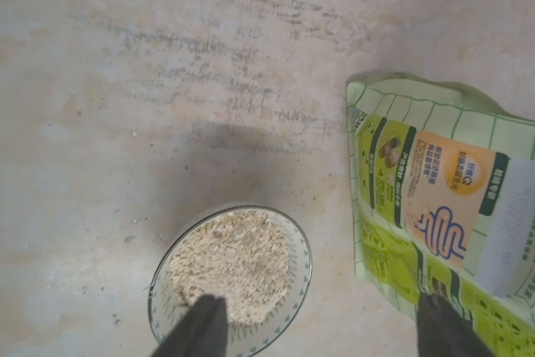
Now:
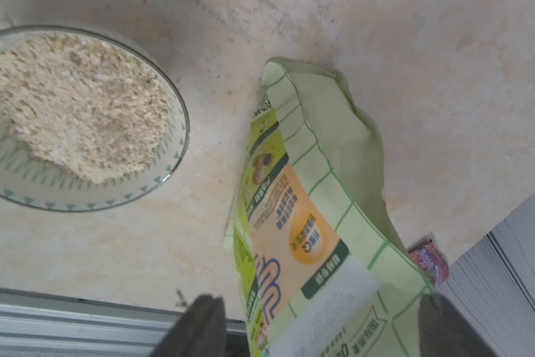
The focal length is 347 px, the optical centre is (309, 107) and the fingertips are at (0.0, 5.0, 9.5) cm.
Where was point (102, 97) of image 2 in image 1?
[245, 250]
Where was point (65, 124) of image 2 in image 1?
[227, 286]
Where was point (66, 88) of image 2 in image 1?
[219, 258]
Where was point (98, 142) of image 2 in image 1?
[255, 285]
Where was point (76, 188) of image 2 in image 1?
[249, 334]
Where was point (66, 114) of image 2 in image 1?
[226, 277]
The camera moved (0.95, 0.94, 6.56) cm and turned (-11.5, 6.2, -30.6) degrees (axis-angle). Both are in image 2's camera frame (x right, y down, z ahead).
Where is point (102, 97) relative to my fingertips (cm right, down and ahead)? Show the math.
Match in image 1: (245, 250)
Lens distortion: small, but non-square pixels can throw off triangulation
Estimated depth ≈ 19.3 cm
Right of the camera = (x - centre x) · depth / focal length = (102 - 309) · 19.3 / 347 = -11.5 cm
Down from the camera = (y - centre y) · depth / focal length = (97 - 107) · 19.3 / 347 = -0.6 cm
From the fingertips = (right, down, depth) - fingertips = (-11.5, -0.6, 19.3) - (0.0, 5.0, 9.5) = (-11.5, -5.6, 9.8) cm
Is that point where the fingertips would close? no
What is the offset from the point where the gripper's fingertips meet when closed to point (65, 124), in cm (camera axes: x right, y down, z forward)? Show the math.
Match in image 1: (227, 286)
Lens distortion: small, but non-square pixels can throw off triangulation
Estimated depth ≈ 20.0 cm
Right of the camera ≈ -14.2 cm
Down from the camera ≈ 0.9 cm
From the fingertips = (right, down, depth) - fingertips = (-14.2, 0.9, 20.0) - (0.0, 5.0, 9.5) = (-14.2, -4.1, 10.5) cm
Is that point where the fingertips would close? no
